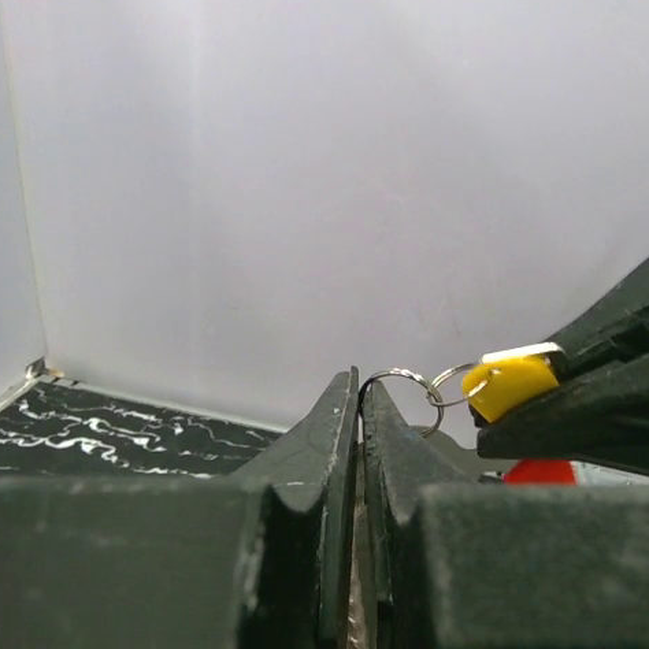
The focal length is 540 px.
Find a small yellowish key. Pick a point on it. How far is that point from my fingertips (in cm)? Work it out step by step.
Where the fingertips would meet: pixel (358, 392), depth ≈ 14.9 cm
Small yellowish key: pixel (507, 378), depth ≈ 13.1 cm
Forward = object depth − fingertip depth = 13.1 − 14.9 = -1.8 cm
Right of the fingertips ≈ 3.7 cm
Down from the fingertips ≈ -0.6 cm
Distance = √(forward² + right² + down²) = √((-1.8)² + 3.7² + (-0.6)²) = 4.2 cm
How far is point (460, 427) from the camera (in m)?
0.73
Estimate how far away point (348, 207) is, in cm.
62.6
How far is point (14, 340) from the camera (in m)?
0.75
